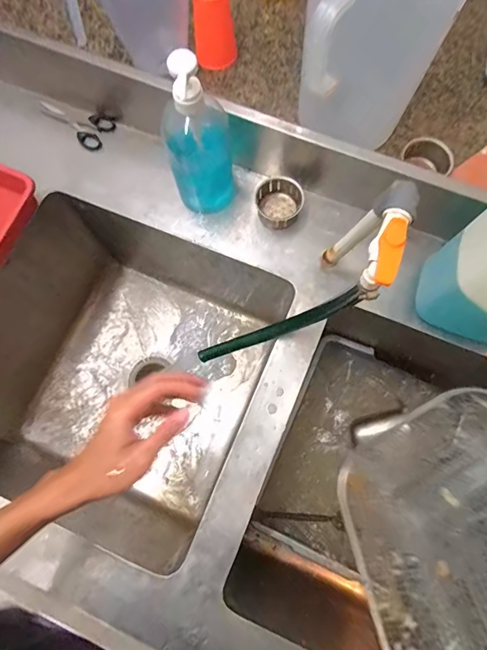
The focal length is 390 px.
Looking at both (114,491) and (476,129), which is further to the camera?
(476,129)

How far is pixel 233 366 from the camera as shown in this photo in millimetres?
869

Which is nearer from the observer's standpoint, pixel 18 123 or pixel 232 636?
pixel 232 636

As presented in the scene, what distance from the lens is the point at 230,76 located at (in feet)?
2.189

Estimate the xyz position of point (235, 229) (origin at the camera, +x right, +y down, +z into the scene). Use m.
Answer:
(-0.013, -0.156, 0.633)

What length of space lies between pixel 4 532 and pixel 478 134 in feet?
2.732

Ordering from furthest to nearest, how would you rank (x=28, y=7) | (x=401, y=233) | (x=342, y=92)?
(x=28, y=7) → (x=342, y=92) → (x=401, y=233)

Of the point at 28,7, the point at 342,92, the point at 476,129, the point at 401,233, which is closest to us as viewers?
the point at 401,233

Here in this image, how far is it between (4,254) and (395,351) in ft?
2.246

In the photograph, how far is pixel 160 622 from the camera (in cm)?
49.7

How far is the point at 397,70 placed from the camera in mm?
521

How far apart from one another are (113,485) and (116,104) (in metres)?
0.653

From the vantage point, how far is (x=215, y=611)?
19.75 inches

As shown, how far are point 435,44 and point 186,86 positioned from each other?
12.60 inches

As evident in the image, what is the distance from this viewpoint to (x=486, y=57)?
654mm

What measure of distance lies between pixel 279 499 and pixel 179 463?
0.772ft

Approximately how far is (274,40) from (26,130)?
487 mm

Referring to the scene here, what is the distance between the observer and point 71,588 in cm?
50.9

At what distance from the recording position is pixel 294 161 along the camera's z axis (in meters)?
0.615

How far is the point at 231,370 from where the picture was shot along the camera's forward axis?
86.8 cm

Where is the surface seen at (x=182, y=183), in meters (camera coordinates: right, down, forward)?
(-0.093, -0.217, 0.598)

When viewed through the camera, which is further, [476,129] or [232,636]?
[476,129]

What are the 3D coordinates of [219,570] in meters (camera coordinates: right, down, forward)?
(-0.033, 0.329, 0.520)
